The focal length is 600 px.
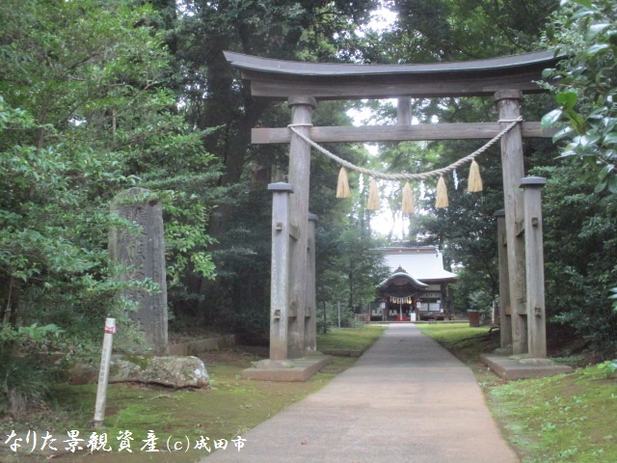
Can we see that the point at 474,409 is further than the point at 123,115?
No

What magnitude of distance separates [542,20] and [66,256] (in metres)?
14.7

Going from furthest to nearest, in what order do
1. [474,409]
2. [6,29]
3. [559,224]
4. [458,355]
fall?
1. [458,355]
2. [559,224]
3. [474,409]
4. [6,29]

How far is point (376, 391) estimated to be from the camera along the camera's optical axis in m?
8.23

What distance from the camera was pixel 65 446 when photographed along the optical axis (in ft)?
14.9

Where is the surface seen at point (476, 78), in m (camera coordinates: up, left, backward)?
(2.88, -3.17, -11.28)

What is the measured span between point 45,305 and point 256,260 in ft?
30.9

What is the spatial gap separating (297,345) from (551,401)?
5.31m

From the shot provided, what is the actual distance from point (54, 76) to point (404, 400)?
5325 mm

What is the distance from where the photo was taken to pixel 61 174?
5141mm

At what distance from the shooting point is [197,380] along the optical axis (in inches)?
287

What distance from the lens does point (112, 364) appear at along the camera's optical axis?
729 cm

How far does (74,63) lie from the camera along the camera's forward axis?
5914mm

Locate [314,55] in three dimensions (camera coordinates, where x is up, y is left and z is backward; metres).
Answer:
(4.42, -0.16, -15.05)

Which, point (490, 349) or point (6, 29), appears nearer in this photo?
point (6, 29)

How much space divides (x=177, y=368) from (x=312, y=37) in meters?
10.6

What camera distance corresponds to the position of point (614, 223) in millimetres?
8914

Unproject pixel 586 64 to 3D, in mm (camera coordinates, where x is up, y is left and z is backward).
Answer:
(879, -1461, -3145)

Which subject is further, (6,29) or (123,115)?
(123,115)

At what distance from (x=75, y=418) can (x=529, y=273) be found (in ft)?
23.7

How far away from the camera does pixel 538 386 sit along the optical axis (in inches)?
310

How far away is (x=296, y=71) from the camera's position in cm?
1103

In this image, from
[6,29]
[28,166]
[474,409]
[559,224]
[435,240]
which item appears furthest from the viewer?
[435,240]
